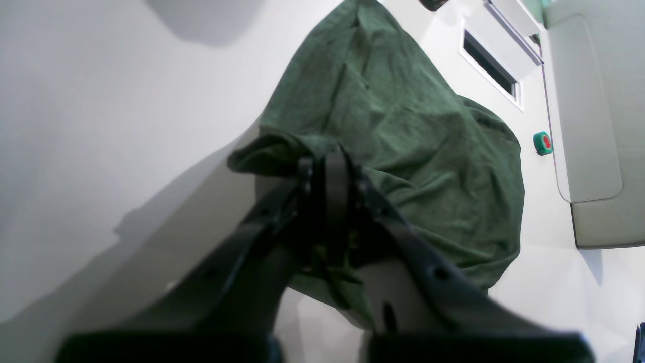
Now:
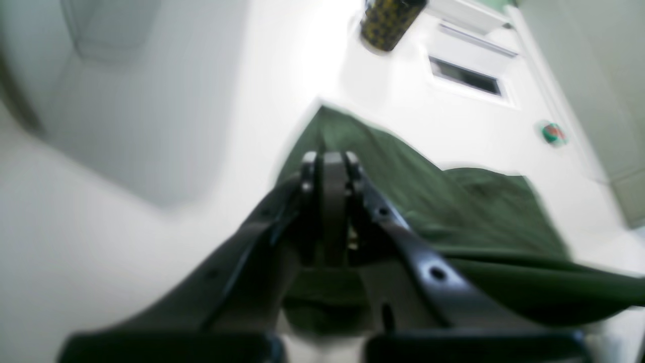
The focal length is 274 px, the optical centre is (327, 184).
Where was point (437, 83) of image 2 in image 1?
[466, 57]
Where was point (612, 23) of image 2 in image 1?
[622, 68]
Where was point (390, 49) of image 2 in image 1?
[433, 9]
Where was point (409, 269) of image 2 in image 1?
on the gripper
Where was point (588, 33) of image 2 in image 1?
[599, 71]
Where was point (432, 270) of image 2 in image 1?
on the gripper
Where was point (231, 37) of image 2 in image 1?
out of view
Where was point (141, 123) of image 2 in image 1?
out of view
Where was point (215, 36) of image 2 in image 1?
out of view
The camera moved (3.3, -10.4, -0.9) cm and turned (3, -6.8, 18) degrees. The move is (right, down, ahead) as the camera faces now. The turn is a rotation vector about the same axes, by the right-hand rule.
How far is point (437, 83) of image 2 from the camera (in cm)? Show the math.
Match in image 1: (466, 57)
Lens distortion: small
Without the rotation = (466, 57) rotated by (-3, 6.8, -18) degrees = (458, 24)
Parallax in y = 24 - 83 = -59 px
Pixels from centre = 24 - 184 = -160 px
Depth = (focal length × move down - pixels from centre × move ahead) / parallax = (274 × (-10.4) - (-160) × (-0.9)) / (-59) = (-2849.6 - 144) / (-59) = -2993.6 / (-59) = 50.7 cm
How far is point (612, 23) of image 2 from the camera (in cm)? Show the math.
Match in image 1: (622, 68)
Lens distortion: too large to triangulate
Depth ≈ 56.8 cm
